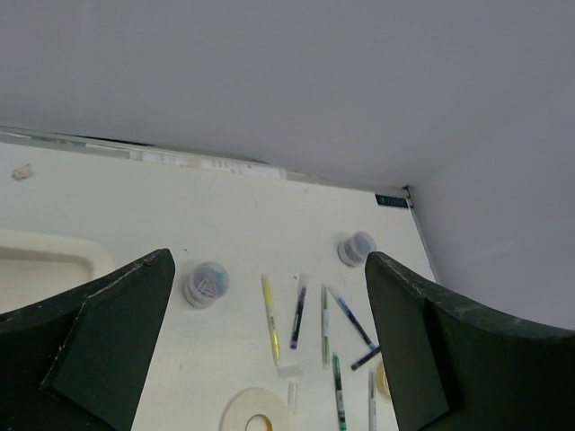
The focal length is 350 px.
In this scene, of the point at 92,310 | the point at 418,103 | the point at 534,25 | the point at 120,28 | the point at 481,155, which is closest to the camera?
the point at 92,310

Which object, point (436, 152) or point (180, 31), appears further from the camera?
point (436, 152)

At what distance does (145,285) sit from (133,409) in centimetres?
3.9

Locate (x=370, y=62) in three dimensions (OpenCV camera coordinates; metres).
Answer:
(0.145, -0.253, 0.566)

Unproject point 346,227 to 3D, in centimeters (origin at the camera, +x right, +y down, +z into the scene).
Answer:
(14.5, 1.9, 78.1)

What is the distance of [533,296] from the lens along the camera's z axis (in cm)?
70.8

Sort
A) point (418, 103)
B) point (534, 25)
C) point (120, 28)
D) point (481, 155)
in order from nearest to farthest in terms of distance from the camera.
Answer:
point (120, 28), point (534, 25), point (418, 103), point (481, 155)

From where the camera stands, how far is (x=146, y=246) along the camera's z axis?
0.558 meters

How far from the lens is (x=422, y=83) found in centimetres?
62.8

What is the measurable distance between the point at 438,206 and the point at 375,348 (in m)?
0.442

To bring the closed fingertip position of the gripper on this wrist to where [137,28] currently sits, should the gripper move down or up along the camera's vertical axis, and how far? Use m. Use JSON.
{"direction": "up", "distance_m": 0.265}

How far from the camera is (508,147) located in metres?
0.772

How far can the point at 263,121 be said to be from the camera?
655mm

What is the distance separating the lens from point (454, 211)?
34.46 inches

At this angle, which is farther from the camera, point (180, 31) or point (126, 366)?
point (180, 31)

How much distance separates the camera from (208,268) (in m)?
0.530

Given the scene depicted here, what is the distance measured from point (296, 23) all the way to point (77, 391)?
20.15 inches

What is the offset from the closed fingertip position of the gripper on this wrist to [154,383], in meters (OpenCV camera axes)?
(-0.168, 0.209, 0.328)

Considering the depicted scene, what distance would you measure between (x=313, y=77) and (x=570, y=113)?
20.44 inches

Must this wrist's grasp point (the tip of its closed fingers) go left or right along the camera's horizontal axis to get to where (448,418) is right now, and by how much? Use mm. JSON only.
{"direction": "right", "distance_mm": 43}

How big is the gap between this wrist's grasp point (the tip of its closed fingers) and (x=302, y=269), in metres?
0.535

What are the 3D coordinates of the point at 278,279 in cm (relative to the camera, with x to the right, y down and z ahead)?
(-0.3, 11.0, 64.2)

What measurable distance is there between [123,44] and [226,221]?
319mm

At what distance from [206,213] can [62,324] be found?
0.566 m

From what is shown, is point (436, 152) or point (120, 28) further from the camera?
point (436, 152)

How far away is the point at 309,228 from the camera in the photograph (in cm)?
73.1

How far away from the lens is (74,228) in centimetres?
52.0
